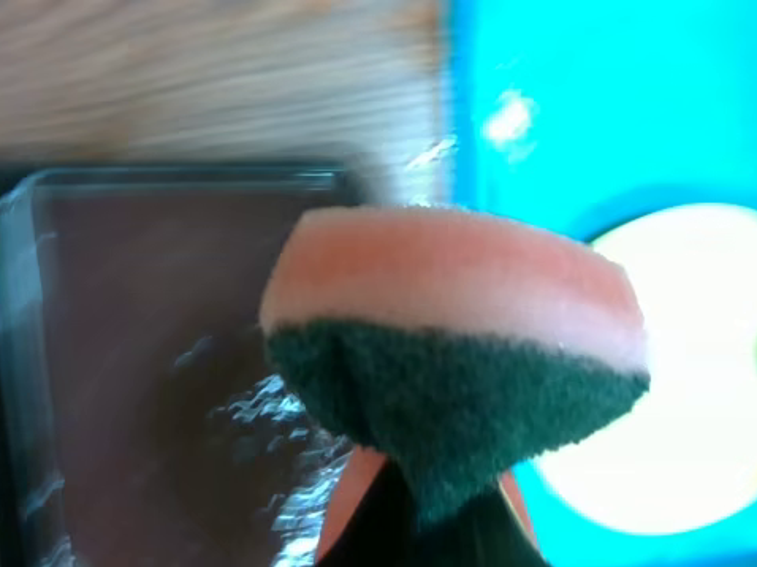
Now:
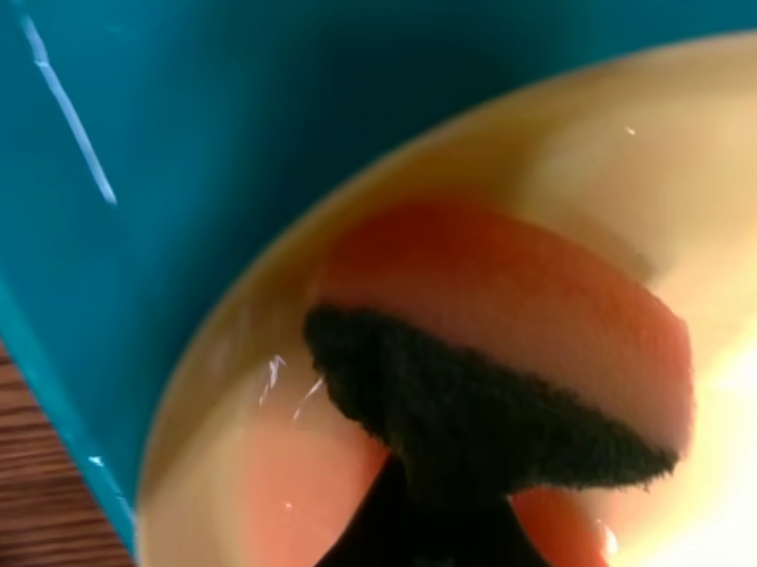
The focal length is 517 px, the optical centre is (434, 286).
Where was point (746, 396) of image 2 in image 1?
[653, 336]
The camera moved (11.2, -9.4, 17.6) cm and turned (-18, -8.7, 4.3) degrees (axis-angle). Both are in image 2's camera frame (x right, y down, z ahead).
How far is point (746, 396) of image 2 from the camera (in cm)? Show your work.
Match in image 1: (653, 336)
Lens distortion: small
Without the rotation = (653, 336) rotated by (18, 8.7, -4.3) degrees = (758, 147)
Parallax in y = 147 - 396 = -249 px
Pixels from centre = 147 - 286 = -139 px
Depth = (focal length * move down - pixels from centre * move ahead) / parallax = (517 * (-9.4) - (-139) * 17.6) / (-249) = (-4859.8 - (-2446.4)) / (-249) = -2413.4 / (-249) = 9.7 cm
